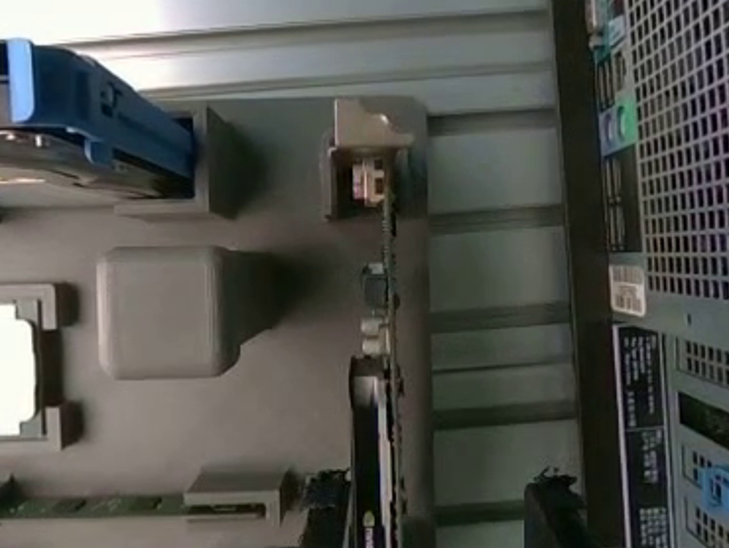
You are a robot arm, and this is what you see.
In camera coordinates, the surface at [213, 401] has a depth of 31 cm.
From the camera, the surface at [125, 389] is more distant than the surface at [203, 371] by 14 cm.
The scene depth at the surface at [629, 517] is 30 cm.
Between the surface at [361, 442] and the surface at [708, 16], the one that lies farther from the camera is the surface at [361, 442].
